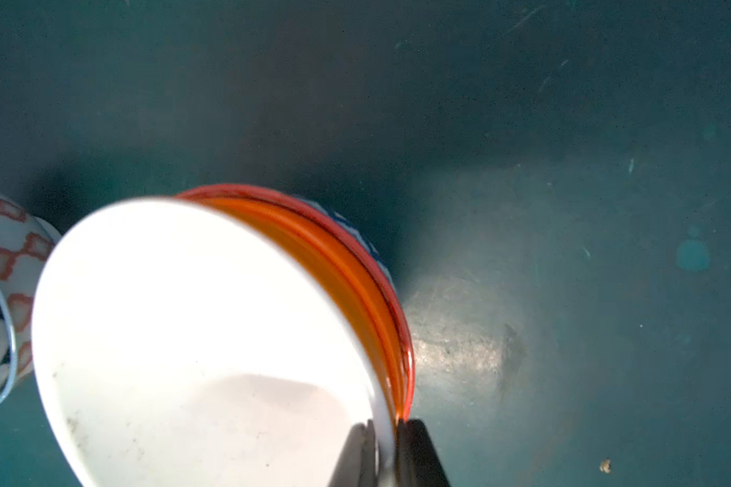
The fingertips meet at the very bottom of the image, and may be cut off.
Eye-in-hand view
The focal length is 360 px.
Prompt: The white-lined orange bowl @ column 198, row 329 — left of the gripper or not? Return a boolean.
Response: true

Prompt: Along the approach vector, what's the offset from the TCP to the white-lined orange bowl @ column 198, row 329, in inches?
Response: 1.5 inches

